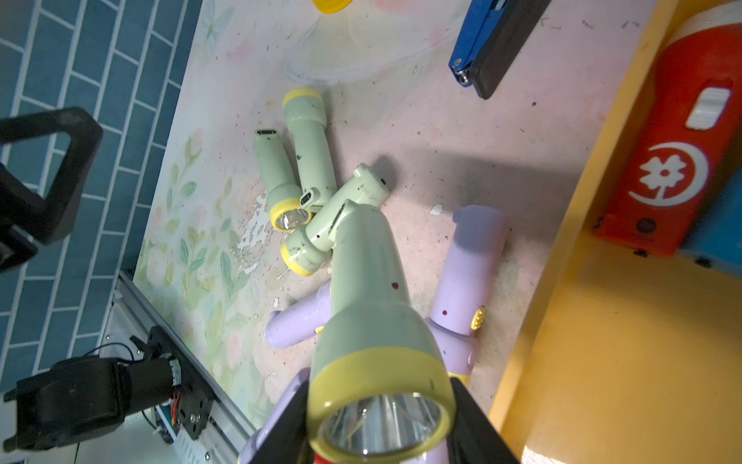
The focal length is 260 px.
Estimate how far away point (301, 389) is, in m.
0.074
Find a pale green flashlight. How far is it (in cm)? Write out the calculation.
Location: (305, 116)
Endpoints: (299, 88), (322, 206)
Size in the image = √((322 - 299)² + (206 - 88)²) = 120 px
Actual size ≈ 12.4 cm
Distance = focal length · actual size / size in the image = 260 · 12.4 / 120 = 26.9 cm
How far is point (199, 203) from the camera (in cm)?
44.2
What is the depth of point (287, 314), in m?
0.268
